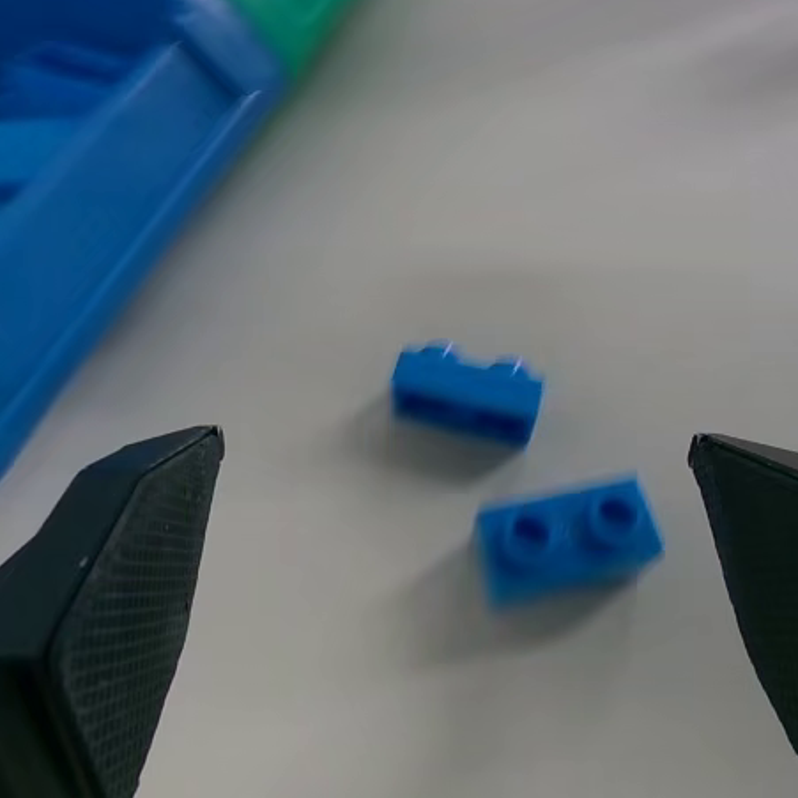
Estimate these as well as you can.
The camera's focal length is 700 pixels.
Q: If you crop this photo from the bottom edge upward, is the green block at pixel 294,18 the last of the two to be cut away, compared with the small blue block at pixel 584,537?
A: yes
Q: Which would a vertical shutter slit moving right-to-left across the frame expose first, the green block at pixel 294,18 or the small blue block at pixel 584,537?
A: the small blue block
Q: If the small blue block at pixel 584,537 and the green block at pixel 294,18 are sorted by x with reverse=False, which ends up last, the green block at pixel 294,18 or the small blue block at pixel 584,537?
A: the small blue block
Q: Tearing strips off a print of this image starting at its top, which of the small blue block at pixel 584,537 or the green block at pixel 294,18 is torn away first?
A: the green block
